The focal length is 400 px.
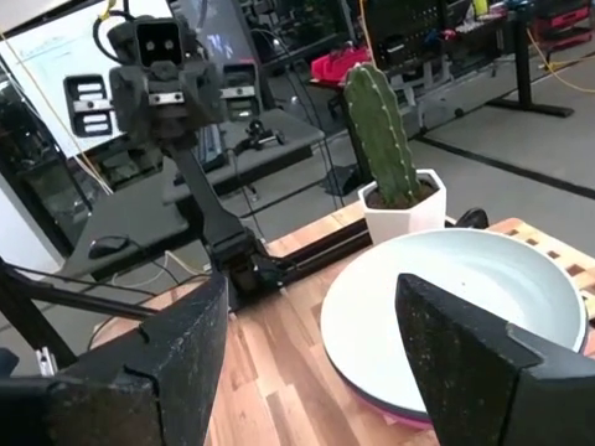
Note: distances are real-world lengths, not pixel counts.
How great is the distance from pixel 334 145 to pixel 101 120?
139.32 inches

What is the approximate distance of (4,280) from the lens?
624mm

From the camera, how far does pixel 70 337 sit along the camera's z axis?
2.583ft

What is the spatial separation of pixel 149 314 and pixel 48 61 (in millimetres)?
3233

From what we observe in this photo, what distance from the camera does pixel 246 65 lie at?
0.409 metres

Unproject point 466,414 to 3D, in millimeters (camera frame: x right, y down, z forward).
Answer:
(31, 35, 75)

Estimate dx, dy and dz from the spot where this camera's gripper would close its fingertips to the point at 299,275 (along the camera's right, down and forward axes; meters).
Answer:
(-0.002, 0.086, 0.697)

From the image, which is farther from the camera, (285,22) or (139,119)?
(285,22)

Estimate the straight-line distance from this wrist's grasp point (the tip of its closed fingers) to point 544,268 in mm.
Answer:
298

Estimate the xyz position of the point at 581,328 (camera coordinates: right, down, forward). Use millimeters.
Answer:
(190, 71, 277)

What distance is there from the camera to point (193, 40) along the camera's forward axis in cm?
41.8

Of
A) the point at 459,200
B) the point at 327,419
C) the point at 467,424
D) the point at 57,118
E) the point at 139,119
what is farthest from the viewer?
the point at 57,118

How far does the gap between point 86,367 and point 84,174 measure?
12.844 ft

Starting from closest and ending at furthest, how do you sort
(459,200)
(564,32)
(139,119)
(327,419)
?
(139,119)
(327,419)
(459,200)
(564,32)

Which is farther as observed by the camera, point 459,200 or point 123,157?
point 123,157

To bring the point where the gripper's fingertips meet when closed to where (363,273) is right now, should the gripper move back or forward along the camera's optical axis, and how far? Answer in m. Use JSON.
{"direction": "forward", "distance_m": 0.293}

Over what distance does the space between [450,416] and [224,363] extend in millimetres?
637

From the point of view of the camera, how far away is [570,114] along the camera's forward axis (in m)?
2.995

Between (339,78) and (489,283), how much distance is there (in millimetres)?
2783

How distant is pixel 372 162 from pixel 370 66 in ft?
0.484

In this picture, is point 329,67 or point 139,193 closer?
point 139,193

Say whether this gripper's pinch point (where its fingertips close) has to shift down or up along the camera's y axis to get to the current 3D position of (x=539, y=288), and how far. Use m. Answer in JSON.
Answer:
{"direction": "down", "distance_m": 0.033}

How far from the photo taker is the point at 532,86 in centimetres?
365.7

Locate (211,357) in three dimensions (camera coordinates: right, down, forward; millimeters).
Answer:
(-19, 29, 85)

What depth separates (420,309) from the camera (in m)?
0.091

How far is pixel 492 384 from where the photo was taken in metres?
0.068

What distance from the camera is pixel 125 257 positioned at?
105.0cm
